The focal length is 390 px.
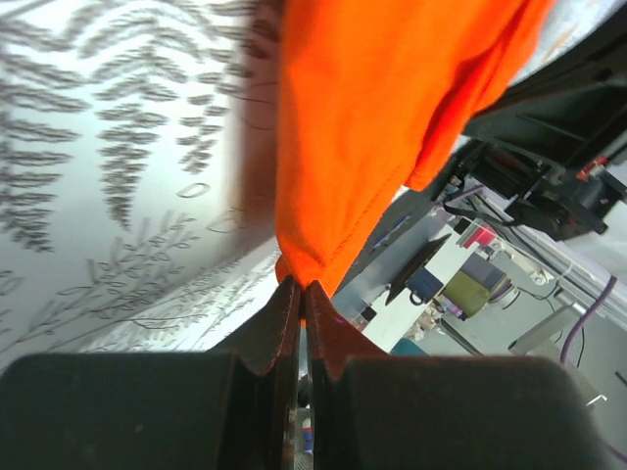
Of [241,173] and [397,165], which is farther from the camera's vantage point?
[397,165]

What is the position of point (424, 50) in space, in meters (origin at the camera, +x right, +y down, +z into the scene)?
(0.042, -0.067, 0.135)

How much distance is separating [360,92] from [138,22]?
75 mm

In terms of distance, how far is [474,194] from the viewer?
0.56 m

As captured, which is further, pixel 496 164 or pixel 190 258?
pixel 496 164

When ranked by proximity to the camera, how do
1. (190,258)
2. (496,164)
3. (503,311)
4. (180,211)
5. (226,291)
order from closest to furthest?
(180,211) < (190,258) < (226,291) < (496,164) < (503,311)

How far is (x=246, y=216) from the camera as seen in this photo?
136 millimetres

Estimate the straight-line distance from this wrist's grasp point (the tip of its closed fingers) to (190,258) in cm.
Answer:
4.4

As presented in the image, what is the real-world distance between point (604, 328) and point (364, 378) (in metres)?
1.08

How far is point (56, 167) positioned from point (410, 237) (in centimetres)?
52.9

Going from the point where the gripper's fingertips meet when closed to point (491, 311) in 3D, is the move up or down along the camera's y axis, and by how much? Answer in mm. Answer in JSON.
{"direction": "down", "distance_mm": 561}

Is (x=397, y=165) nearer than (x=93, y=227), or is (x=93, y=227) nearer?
(x=93, y=227)

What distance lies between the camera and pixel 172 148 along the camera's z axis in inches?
3.45

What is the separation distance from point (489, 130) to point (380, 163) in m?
0.14

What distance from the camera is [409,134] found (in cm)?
17.8

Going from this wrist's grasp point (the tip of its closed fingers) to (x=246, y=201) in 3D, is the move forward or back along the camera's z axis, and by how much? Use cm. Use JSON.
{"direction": "back", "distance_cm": 2.1}

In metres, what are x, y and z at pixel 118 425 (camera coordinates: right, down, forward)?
(-0.015, 0.015, 0.030)

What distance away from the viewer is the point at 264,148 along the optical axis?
11.6 cm

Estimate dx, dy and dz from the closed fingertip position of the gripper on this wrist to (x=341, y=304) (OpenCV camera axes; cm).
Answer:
(4.6, 6.4, 33.2)

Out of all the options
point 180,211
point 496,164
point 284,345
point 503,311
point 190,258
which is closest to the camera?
point 284,345

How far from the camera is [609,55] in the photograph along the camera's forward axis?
221 mm

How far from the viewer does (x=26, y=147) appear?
0.06 metres

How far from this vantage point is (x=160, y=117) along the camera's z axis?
0.08 m

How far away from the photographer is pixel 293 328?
9.6 cm

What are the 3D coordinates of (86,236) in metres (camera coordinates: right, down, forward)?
(-0.049, 0.000, 0.086)

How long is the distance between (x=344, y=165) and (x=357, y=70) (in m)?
0.04

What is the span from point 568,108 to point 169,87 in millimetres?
262
